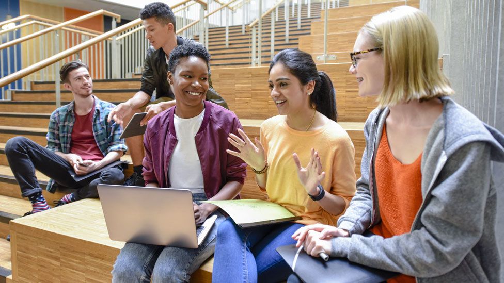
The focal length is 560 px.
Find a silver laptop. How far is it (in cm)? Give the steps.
Pixel: (152, 215)
Edges: (101, 203), (209, 230)
Apparent size = √((209 - 101)² + (230 - 203)²) = 111 px
True size ≈ 36.9 cm
Distance from the camera = focal length × true size / apparent size = 560 × 36.9 / 111 = 186.2 cm
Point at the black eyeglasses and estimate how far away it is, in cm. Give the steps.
Pixel: (361, 52)
Edges: (351, 59), (382, 47)
Apparent size = √((382 - 351)² + (59 - 47)²) = 33 px
True size ≈ 9.4 cm
Distance from the camera = focal length × true size / apparent size = 560 × 9.4 / 33 = 159.5 cm
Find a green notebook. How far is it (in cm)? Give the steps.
Pixel: (254, 212)
Edges: (201, 201), (300, 218)
Apparent size = √((300 - 201)² + (218 - 201)²) = 100 px
True size ≈ 34.2 cm
Distance from the camera = focal length × true size / apparent size = 560 × 34.2 / 100 = 191.5 cm
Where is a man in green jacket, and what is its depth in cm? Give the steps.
Pixel: (153, 81)
Edges: (131, 184), (168, 6)
Apparent size = √((168 - 131)² + (184 - 6)²) = 182 px
True size ≈ 98.6 cm
Distance from the camera = focal length × true size / apparent size = 560 × 98.6 / 182 = 303.4 cm
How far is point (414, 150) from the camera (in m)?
1.534
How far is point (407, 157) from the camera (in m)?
1.550
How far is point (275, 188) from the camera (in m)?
2.080
